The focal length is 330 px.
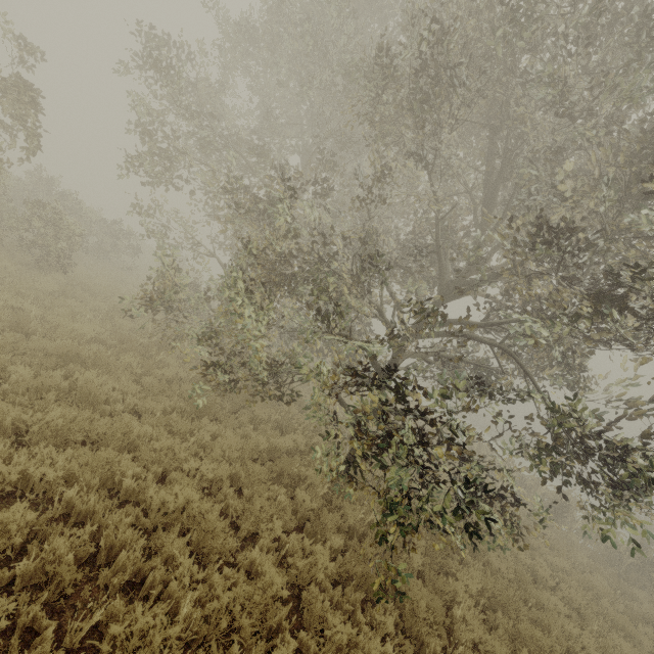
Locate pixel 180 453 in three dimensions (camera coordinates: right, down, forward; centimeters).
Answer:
(-289, 248, 644)

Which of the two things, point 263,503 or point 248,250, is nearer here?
point 263,503

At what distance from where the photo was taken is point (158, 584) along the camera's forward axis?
3986 millimetres

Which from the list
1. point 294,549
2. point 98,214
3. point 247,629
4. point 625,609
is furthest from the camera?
point 98,214

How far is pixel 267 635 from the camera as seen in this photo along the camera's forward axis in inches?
160

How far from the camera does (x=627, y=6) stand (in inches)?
225

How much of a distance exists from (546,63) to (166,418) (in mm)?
9428

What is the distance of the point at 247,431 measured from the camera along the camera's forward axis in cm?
845

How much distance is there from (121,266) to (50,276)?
28.1 ft

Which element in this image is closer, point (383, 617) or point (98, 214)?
point (383, 617)

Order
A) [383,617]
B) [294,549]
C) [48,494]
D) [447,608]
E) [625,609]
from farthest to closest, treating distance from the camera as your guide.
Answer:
[625,609] > [447,608] > [294,549] > [383,617] > [48,494]

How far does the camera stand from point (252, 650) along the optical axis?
3.73 metres

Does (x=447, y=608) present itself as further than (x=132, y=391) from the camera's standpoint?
No

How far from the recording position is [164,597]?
3.88 meters

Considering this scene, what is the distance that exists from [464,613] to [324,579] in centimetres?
294

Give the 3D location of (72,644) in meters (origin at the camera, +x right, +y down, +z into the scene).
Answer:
(-2.44, 3.04, 3.13)

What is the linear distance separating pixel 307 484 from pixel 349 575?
2.23m

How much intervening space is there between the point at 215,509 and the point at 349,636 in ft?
8.43

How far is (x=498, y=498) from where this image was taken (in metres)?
6.44

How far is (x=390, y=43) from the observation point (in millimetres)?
9422

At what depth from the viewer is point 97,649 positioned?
323 cm

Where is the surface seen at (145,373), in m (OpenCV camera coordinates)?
(-4.75, 1.22, 8.55)
